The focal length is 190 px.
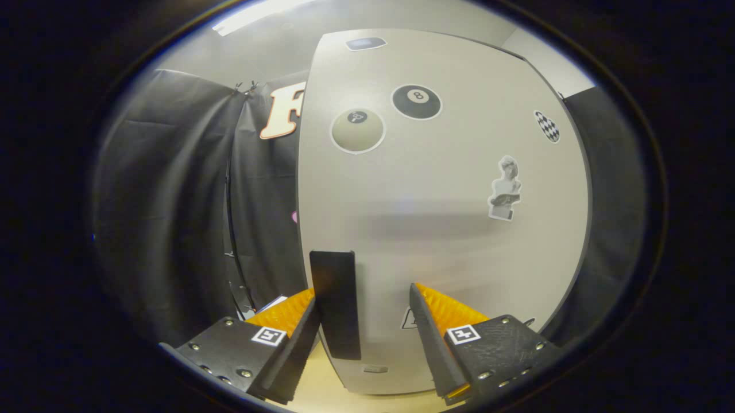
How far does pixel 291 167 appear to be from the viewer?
58.9 centimetres

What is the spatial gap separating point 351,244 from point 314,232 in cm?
3.0

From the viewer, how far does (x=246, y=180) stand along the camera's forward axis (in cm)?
62.1

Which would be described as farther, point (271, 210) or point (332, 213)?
point (271, 210)

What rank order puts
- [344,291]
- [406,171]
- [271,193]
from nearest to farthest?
1. [344,291]
2. [406,171]
3. [271,193]

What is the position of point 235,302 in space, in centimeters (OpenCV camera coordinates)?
(-62.7, 46.3, 59.5)

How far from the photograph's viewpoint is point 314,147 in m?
0.137

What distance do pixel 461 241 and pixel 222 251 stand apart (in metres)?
0.843

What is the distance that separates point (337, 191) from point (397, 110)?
0.306ft

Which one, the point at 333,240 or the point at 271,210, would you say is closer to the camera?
the point at 333,240

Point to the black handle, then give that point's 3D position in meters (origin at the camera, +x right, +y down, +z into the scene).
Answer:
(335, 304), at (-0.025, 0.072, 0.114)

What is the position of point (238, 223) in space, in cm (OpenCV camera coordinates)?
(-54.9, 4.7, 63.3)

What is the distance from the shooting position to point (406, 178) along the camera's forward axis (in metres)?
0.138

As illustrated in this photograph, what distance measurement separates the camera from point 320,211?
0.140 meters

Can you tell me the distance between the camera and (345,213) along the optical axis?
0.140 metres

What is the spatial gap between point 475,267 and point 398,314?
8.3 cm

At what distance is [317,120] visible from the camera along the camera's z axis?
0.443 feet

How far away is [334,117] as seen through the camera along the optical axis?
135 millimetres

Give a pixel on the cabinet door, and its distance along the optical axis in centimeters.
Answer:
(447, 229), 14.0 centimeters
